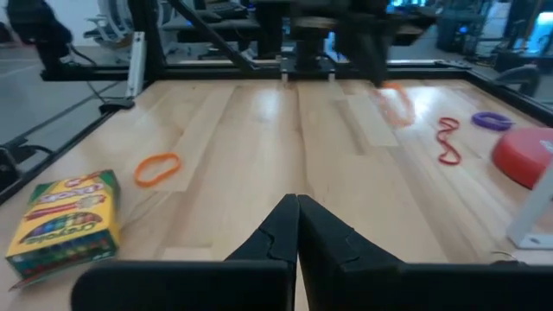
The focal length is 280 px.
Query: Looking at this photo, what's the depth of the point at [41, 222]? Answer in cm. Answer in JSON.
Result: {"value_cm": 24.0}
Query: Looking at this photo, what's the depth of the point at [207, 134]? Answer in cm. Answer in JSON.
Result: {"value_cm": 42.9}
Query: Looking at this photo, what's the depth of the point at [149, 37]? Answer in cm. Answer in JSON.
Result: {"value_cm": 62.1}
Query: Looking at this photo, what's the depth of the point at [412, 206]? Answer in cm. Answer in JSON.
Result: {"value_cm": 28.9}
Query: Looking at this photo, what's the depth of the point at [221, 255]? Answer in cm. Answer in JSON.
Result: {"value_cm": 24.1}
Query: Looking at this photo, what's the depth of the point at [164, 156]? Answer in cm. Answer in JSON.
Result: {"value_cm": 37.7}
